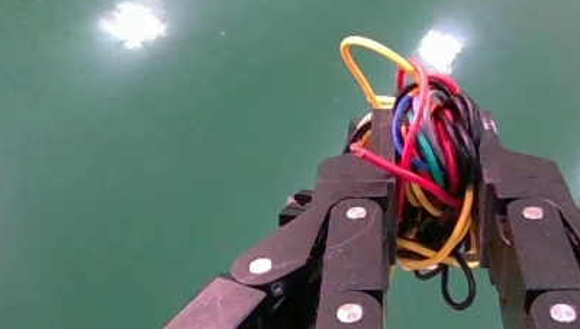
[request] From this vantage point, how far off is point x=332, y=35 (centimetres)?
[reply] Somewhere near 180.3 cm.
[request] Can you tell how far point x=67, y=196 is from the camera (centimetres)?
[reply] Somewhere near 124.1 cm.
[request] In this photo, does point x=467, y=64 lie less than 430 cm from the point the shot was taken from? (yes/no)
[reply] Yes
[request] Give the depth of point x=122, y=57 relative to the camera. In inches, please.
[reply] Its depth is about 57.1 in.
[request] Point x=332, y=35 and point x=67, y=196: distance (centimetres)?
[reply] Roughly 88.0 cm in a straight line.
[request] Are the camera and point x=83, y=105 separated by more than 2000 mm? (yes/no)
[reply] No
